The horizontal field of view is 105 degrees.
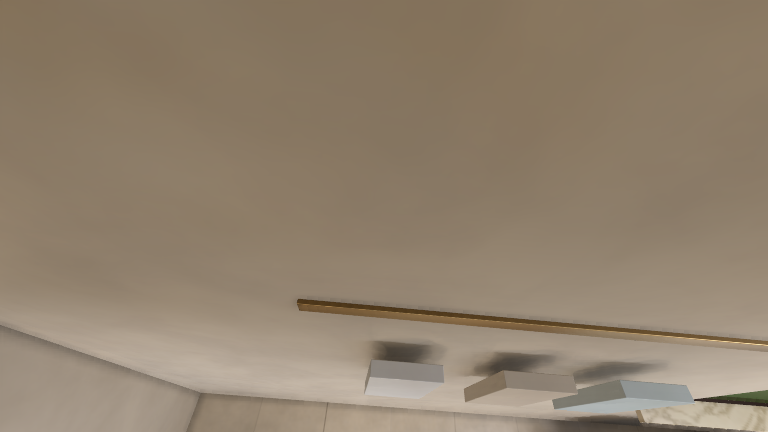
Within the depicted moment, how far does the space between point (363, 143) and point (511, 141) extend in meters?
0.130

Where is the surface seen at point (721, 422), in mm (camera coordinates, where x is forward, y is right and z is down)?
(1329, 1525, 933)

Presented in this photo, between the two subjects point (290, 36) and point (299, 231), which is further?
point (299, 231)

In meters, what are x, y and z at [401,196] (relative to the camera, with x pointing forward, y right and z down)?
(0.320, 0.019, -0.021)

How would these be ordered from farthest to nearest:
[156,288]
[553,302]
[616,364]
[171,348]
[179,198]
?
[171,348]
[616,364]
[156,288]
[553,302]
[179,198]

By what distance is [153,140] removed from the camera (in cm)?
27.7

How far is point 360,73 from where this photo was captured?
21.6 cm

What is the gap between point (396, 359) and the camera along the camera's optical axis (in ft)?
3.030

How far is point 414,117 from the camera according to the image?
9.54 inches

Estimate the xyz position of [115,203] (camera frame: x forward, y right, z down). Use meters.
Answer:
(0.359, -0.328, -0.015)

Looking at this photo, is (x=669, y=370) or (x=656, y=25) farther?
(x=669, y=370)

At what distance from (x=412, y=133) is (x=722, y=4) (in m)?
0.199

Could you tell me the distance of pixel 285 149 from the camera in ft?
0.909

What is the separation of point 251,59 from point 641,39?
0.262 metres

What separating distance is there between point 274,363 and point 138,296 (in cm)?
61.3

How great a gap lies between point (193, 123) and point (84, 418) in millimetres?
1618

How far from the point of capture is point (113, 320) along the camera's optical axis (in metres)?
0.759

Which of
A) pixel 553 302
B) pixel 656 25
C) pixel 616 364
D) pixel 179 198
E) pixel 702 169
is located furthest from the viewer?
pixel 616 364

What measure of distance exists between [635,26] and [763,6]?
0.217 feet

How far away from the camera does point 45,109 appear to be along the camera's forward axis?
0.257 m

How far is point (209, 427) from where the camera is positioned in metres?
1.914

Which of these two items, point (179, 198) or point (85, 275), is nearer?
point (179, 198)

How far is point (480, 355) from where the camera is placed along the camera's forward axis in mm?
828
